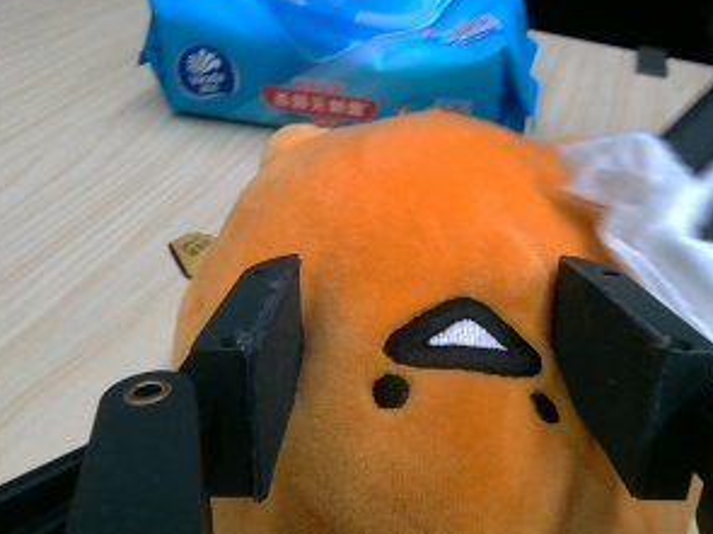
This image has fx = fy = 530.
true distance the spot at (242, 506) to the spot at (518, 426):
4.7 cm.
distance from camera to the spot at (709, 73):
35.8 cm.
estimated depth of the spot at (634, 472):
7.0 cm.
camera range to the spot at (93, 146):
28.3 cm.
